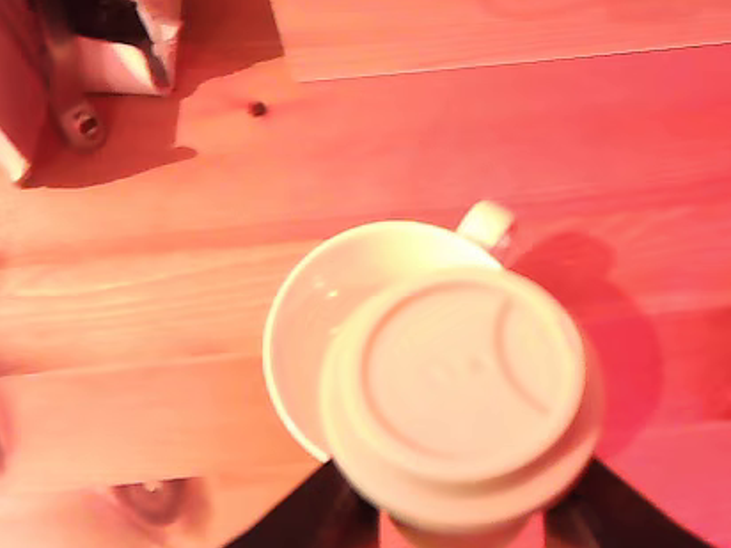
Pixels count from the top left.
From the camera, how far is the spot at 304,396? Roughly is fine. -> 10in
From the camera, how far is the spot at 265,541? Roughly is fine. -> 4in
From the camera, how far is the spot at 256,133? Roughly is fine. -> 14in
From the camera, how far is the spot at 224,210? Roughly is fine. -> 14in
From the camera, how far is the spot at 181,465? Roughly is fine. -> 12in
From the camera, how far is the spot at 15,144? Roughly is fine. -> 13in
